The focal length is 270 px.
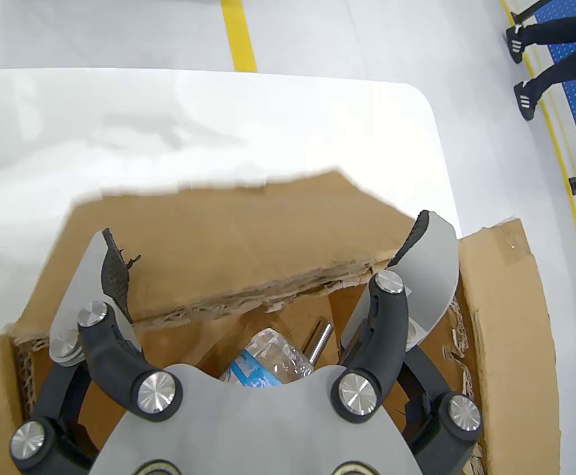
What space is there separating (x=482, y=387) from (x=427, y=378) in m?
0.140

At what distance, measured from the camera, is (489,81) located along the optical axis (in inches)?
64.31

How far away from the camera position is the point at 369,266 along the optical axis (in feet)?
0.519

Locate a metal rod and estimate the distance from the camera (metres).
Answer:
[320, 339], 0.304 metres

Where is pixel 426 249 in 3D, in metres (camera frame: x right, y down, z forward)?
(0.044, 0.005, 0.091)

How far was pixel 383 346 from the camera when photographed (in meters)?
0.073

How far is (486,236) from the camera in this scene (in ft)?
0.650

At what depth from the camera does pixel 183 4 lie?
0.926 m

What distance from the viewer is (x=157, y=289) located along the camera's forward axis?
120mm

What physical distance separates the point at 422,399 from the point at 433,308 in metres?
0.027

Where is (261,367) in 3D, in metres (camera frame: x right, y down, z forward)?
(-0.025, 0.107, 0.228)

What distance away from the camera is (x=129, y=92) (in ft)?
0.798

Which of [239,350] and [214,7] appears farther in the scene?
[214,7]

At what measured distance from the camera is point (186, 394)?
61mm

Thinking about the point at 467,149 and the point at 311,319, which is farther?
the point at 467,149

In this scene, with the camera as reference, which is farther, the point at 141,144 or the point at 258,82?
the point at 258,82

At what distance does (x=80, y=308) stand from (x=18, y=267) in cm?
19.8

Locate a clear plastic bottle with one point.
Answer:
(273,356)

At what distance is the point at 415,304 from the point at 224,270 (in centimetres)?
8.3
